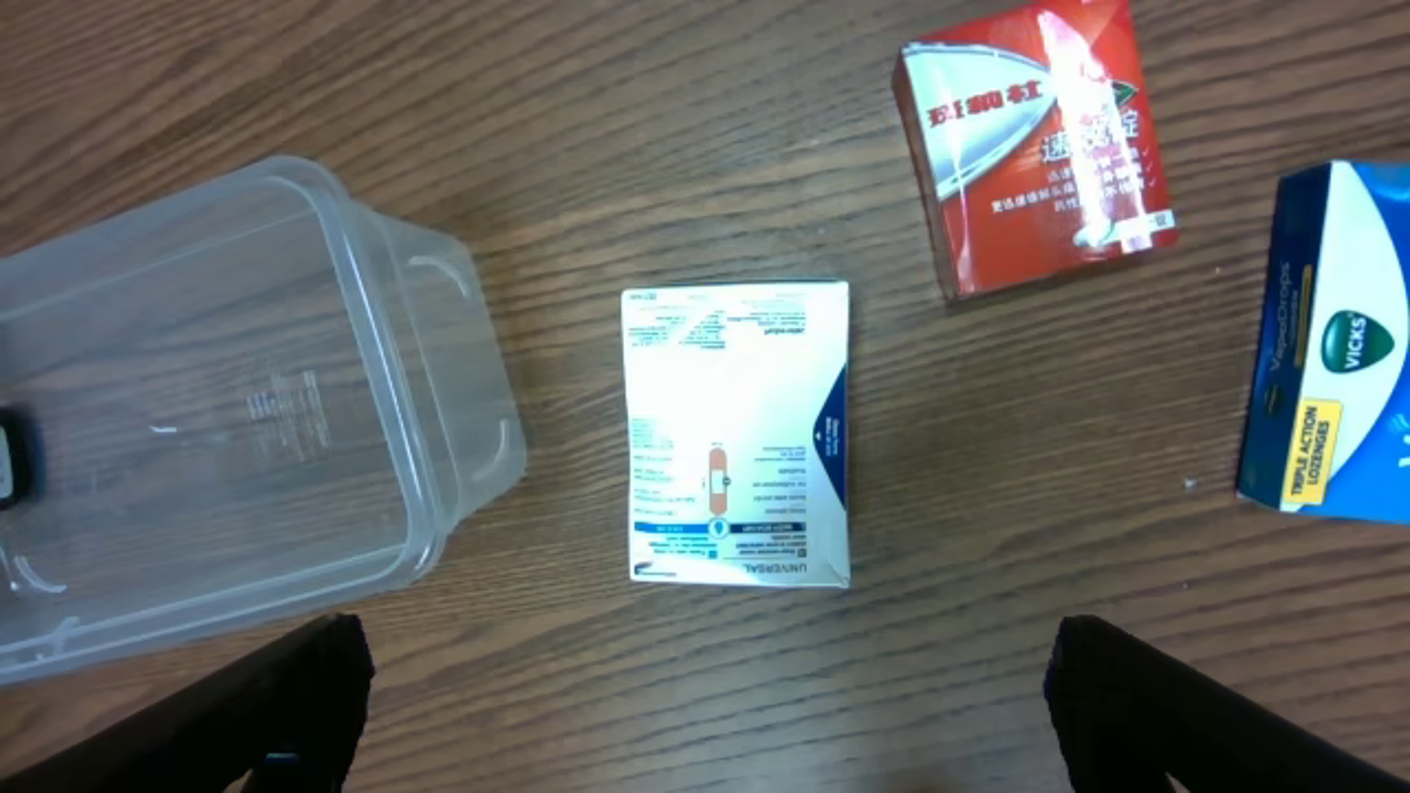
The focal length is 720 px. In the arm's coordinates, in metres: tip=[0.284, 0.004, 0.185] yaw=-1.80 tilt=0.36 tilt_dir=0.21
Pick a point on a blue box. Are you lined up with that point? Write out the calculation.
Blue box: pixel (1325, 465)
Going straight down, the gripper lands at: (773, 444)
Error right in the image: about 0.177 m
Error up in the image: about -0.002 m
Image right, in the arm's axes = (cos(yaw), sin(yaw)) = (cos(-1.80), sin(-1.80)) = (-0.227, -0.974)
Image up, in the arm's axes = (-sin(yaw), cos(yaw)) = (0.974, -0.227)
Move = error right * image right + error up * image up = 0.177 * (-0.227, -0.974) + (-0.002) * (0.974, -0.227) = (-0.042, -0.172) m
New position = tip + move = (0.284, 0.004) + (-0.042, -0.172) = (0.242, -0.168) m
Distance to move = sqrt((-0.042)^2 + (-0.172)^2) = 0.177 m
Lined up (within 0.02 m)? 0.177 >= 0.02, so no
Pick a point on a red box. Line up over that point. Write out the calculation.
Red box: pixel (1021, 84)
Going straight down, the gripper lands at: (773, 444)
Error right in the image: about 0.079 m
Error up in the image: about 0.121 m
Image right, in the arm's axes = (cos(yaw), sin(yaw)) = (cos(-1.80), sin(-1.80)) = (-0.227, -0.974)
Image up, in the arm's axes = (-sin(yaw), cos(yaw)) = (0.974, -0.227)
Move = error right * image right + error up * image up = 0.079 * (-0.227, -0.974) + 0.121 * (0.974, -0.227) = (0.100, -0.104) m
New position = tip + move = (0.284, 0.004) + (0.100, -0.104) = (0.384, -0.100) m
Distance to move = sqrt(0.100^2 + (-0.104)^2) = 0.144 m
Lined up before moving (within 0.02 m)? 0.144 >= 0.02, so no
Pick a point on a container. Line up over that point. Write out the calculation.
Container: pixel (256, 395)
Going straight down, the gripper lands at: (773, 444)
Error right in the image: about -0.241 m
Error up in the image: about 0.009 m
Image right, in the arm's axes = (cos(yaw), sin(yaw)) = (cos(-1.80), sin(-1.80)) = (-0.227, -0.974)
Image up, in the arm's axes = (-sin(yaw), cos(yaw)) = (0.974, -0.227)
Move = error right * image right + error up * image up = -0.241 * (-0.227, -0.974) + 0.009 * (0.974, -0.227) = (0.063, 0.233) m
New position = tip + move = (0.284, 0.004) + (0.063, 0.233) = (0.347, 0.237) m
Distance to move = sqrt(0.063^2 + 0.233^2) = 0.241 m
Lined up before moving (within 0.02 m)? 0.241 >= 0.02, so no
